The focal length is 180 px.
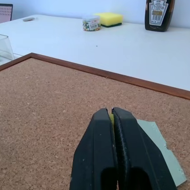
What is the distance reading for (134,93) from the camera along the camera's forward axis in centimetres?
23.1

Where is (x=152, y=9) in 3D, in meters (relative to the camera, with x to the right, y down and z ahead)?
(0.165, -0.245, 0.508)

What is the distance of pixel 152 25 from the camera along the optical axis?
0.526 m

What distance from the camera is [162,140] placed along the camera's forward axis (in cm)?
16.2

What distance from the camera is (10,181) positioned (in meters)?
0.134

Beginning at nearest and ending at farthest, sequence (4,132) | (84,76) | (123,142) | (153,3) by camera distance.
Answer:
(123,142) < (4,132) < (84,76) < (153,3)

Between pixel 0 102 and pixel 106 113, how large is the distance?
7.51 inches

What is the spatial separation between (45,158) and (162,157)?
0.115 meters

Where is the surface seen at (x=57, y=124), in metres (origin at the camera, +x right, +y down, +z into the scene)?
(-0.040, 0.031, 0.186)

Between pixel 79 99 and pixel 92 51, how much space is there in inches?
8.18

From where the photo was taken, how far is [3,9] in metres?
0.857

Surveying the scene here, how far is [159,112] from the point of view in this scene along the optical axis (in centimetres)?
19.8

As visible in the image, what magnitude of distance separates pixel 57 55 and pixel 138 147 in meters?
0.358

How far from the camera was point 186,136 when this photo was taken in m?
0.166

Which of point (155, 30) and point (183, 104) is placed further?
point (155, 30)

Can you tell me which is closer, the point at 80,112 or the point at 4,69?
the point at 80,112

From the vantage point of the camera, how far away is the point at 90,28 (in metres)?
0.547

